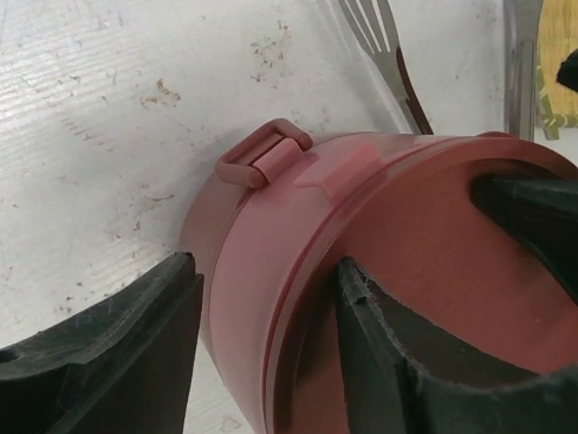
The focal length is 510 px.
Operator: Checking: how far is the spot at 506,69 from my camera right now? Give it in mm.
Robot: 368 millimeters from the camera.
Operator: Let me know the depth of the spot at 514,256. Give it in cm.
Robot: Around 17.8 centimeters.
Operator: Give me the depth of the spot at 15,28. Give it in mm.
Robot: It's about 245 millimeters away.
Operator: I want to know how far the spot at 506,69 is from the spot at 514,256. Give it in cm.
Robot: Estimated: 23.8 centimeters.
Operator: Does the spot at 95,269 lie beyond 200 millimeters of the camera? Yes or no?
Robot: yes
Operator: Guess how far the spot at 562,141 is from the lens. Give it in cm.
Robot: Its depth is about 40.0 centimeters.
